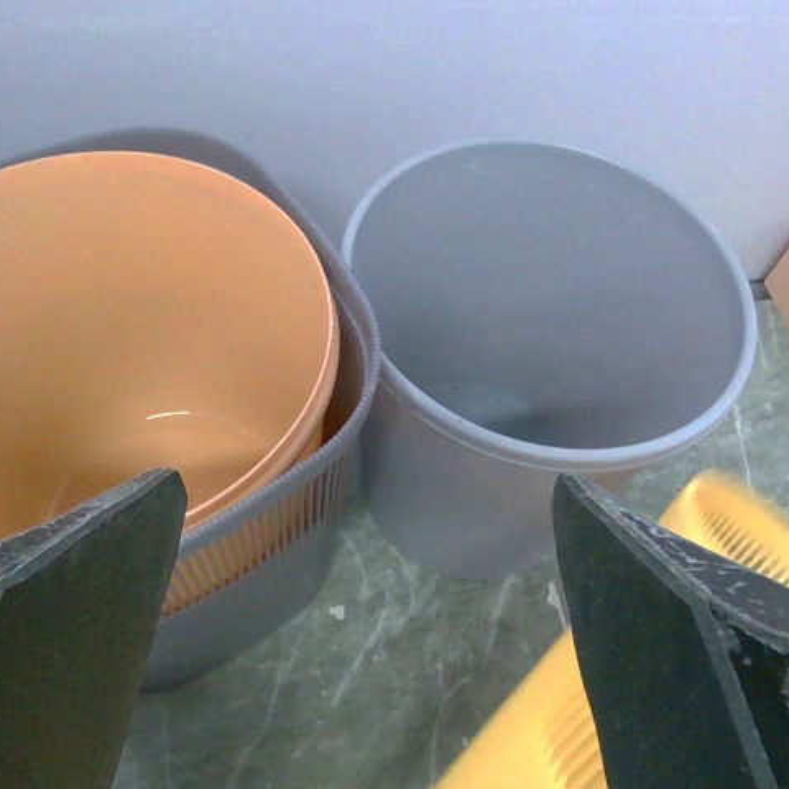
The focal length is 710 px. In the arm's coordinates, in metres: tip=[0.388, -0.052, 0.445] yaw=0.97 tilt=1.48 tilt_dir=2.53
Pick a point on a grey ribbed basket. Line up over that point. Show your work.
Grey ribbed basket: at (242, 592)
Where the gripper would land: (336, 760)
Offset right in the image ≈ -0.059 m
Offset up in the image ≈ 0.064 m
Image right, in the arm's axes = (cos(yaw), sin(yaw)) = (cos(0.97), sin(0.97)) = (0.565, 0.825)
Image up, in the arm's axes = (-sin(yaw), cos(yaw)) = (-0.825, 0.565)
Move = offset right × image right + offset up × image up = -0.059 × (0.565, 0.825) + 0.064 × (-0.825, 0.565) = (-0.086, -0.013) m
Target = tip + move = (0.388, -0.052) + (-0.086, -0.013) = (0.302, -0.065) m
Distance to move = √((-0.086)² + (-0.013)²) = 0.087 m
Lined up before moving (within 0.02 m)? 0.087 ≥ 0.02, so no
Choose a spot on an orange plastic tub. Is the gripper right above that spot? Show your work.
Orange plastic tub: at (61, 329)
Where the gripper would land: (336, 760)
Offset right in the image ≈ -0.197 m
Offset up in the image ≈ 0.230 m
Image right, in the arm's axes = (cos(yaw), sin(yaw)) = (cos(0.97), sin(0.97)) = (0.565, 0.825)
Image up, in the arm's axes = (-sin(yaw), cos(yaw)) = (-0.825, 0.565)
Move = offset right × image right + offset up × image up = -0.197 × (0.565, 0.825) + 0.230 × (-0.825, 0.565) = (-0.301, -0.033) m
Target = tip + move = (0.388, -0.052) + (-0.301, -0.033) = (0.087, -0.085) m
Distance to move = √((-0.301)² + (-0.033)²) = 0.303 m
Lined up (within 0.02 m)? 0.303 ≥ 0.02, so no
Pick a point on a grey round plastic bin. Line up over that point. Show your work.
Grey round plastic bin: at (554, 296)
Where the gripper would land: (336, 760)
Offset right in the image ≈ 0.151 m
Offset up in the image ≈ 0.306 m
Image right, in the arm's axes = (cos(yaw), sin(yaw)) = (cos(0.97), sin(0.97)) = (0.565, 0.825)
Image up, in the arm's axes = (-sin(yaw), cos(yaw)) = (-0.825, 0.565)
Move = offset right × image right + offset up × image up = 0.151 × (0.565, 0.825) + 0.306 × (-0.825, 0.565) = (-0.167, 0.297) m
Target = tip + move = (0.388, -0.052) + (-0.167, 0.297) = (0.221, 0.245) m
Distance to move = √((-0.167)² + 0.297²) = 0.341 m
Lined up before moving (within 0.02 m)? 0.341 ≥ 0.02, so no
